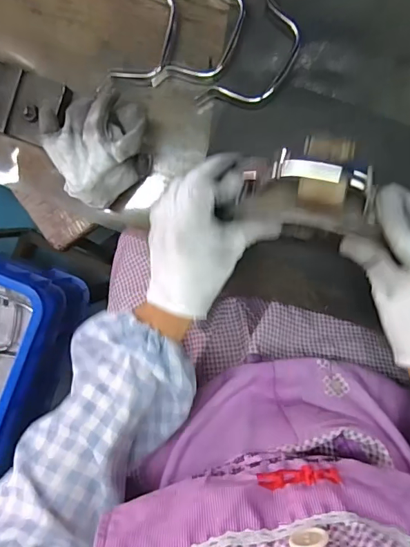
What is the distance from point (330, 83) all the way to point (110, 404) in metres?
0.347

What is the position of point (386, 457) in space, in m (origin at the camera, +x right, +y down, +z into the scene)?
(0.145, 0.147, 0.368)

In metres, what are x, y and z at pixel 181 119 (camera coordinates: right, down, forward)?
(-0.022, -0.149, 0.442)

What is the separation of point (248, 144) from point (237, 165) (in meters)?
0.054

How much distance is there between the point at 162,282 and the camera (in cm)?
38.2

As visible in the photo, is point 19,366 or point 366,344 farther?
point 19,366

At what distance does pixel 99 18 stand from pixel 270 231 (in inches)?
10.88

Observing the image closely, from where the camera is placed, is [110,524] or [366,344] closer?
[110,524]

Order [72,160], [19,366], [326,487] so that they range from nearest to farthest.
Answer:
[326,487] → [72,160] → [19,366]

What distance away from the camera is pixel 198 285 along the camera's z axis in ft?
1.229

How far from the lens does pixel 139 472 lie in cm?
44.7

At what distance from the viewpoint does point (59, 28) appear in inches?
17.79

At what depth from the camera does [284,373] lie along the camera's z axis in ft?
1.373

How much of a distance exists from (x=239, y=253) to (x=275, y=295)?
0.092 metres

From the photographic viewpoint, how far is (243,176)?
388 mm

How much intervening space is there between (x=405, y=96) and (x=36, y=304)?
47.9 cm

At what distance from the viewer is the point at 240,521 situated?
0.262 metres

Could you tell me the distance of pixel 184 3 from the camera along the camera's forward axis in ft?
1.458

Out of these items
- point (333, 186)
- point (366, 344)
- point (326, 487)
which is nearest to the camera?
point (326, 487)

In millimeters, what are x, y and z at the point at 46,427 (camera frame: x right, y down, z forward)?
(-130, 126, 374)

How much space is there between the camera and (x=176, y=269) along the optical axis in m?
0.368

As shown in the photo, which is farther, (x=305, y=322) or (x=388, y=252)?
(x=305, y=322)

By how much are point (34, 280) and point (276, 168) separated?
1.533 ft
